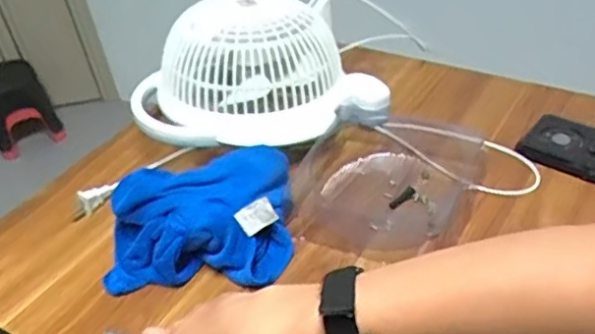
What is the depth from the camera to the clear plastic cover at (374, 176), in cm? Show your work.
Edge pixels: (292, 171), (485, 171)
Physical size across the line of sight ~ 20.2 cm
Size in pixels = 485 - 292 = 193 px
Focal length ~ 630 px
Depth = focal length * physical size / size in pixels = 630 * 20.2 / 193 = 65.9 cm
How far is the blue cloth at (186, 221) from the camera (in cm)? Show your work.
Edge pixels: (111, 207), (290, 207)
Physical size across the line of sight ~ 17.1 cm
Size in pixels = 290 - 111 = 179 px
Depth = focal length * physical size / size in pixels = 630 * 17.1 / 179 = 60.2 cm
